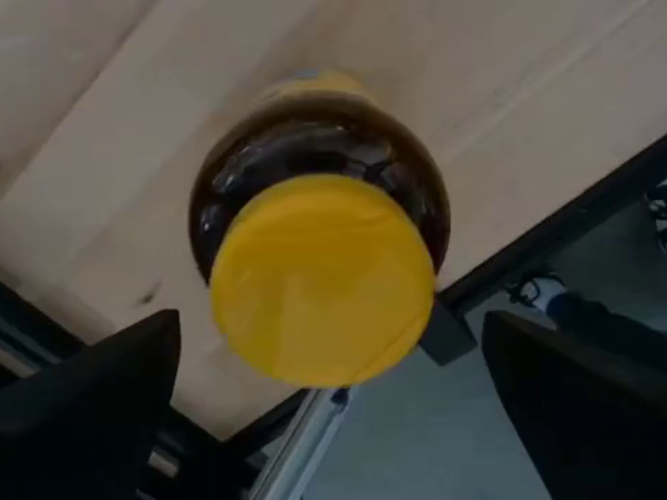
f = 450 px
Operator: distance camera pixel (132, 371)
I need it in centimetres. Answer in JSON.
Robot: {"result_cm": 7.7}
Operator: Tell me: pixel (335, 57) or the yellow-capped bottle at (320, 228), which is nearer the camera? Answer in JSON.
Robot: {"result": "yellow-capped bottle at (320, 228)"}
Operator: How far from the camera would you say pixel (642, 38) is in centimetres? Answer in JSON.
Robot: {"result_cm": 20.4}
